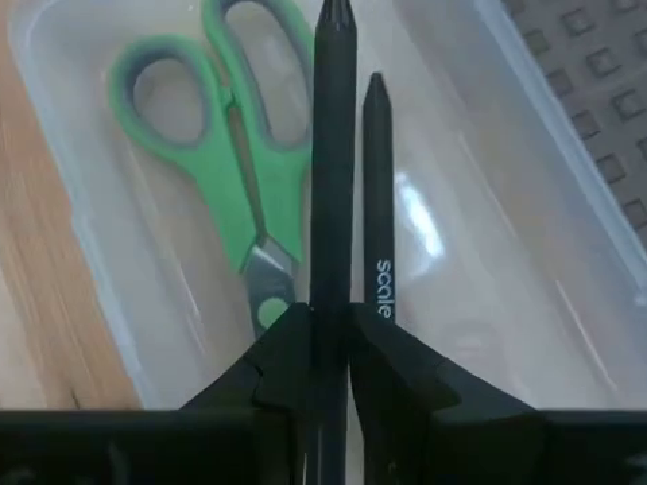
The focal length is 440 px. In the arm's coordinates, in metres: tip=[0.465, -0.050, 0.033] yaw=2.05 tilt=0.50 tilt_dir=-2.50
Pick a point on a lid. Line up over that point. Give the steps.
Lid: pixel (635, 123)
Going straight down, the gripper lands at: (327, 319)
Offset right in the picture ≈ 0.104 m
Offset up in the picture ≈ 0.064 m
Picture right, in the arm's axes = (cos(yaw), sin(yaw)) = (cos(2.05), sin(2.05)) = (-0.461, 0.887)
Picture up, in the arm's axes = (-sin(yaw), cos(yaw)) = (-0.887, -0.461)
Move = offset right × picture right + offset up × picture up = 0.104 × (-0.461, 0.887) + 0.064 × (-0.887, -0.461) = (-0.105, 0.063) m
New position = tip + move = (0.465, -0.050) + (-0.105, 0.063) = (0.360, 0.013) m
Length of the move = √((-0.105)² + 0.063²) = 0.122 m
Lined up to begin with (within 0.02 m)? 0.122 ≥ 0.02, so no
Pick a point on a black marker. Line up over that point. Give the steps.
Black marker: pixel (334, 162)
Going straight down, the gripper lands at: (327, 319)
Offset right in the picture ≈ 0.002 m
Offset up in the picture ≈ 0.036 m
Picture right, in the arm's axes = (cos(yaw), sin(yaw)) = (cos(2.05), sin(2.05)) = (-0.461, 0.887)
Picture up, in the arm's axes = (-sin(yaw), cos(yaw)) = (-0.887, -0.461)
Move = offset right × picture right + offset up × picture up = 0.002 × (-0.461, 0.887) + 0.036 × (-0.887, -0.461) = (-0.033, -0.015) m
New position = tip + move = (0.465, -0.050) + (-0.033, -0.015) = (0.432, -0.065) m
Length of the move = √((-0.033)² + (-0.015)²) = 0.036 m
Lined up to begin with (within 0.02 m)? 0.036 ≥ 0.02, so no
